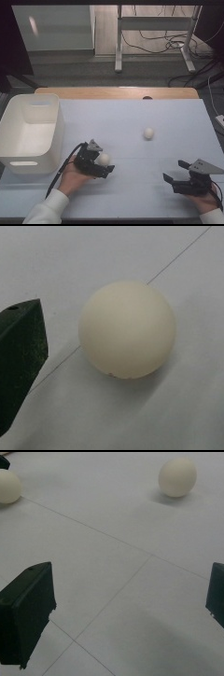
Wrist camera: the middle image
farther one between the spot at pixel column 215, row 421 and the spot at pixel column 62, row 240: The spot at pixel column 62, row 240.
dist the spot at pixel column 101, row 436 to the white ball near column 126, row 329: 5 centimetres.
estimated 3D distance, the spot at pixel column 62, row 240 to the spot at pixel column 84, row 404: 9 centimetres.
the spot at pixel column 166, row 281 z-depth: 13 centimetres.
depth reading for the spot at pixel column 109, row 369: 9 centimetres.
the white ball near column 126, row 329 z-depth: 8 centimetres.
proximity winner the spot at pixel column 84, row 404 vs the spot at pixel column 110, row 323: The spot at pixel column 110, row 323.
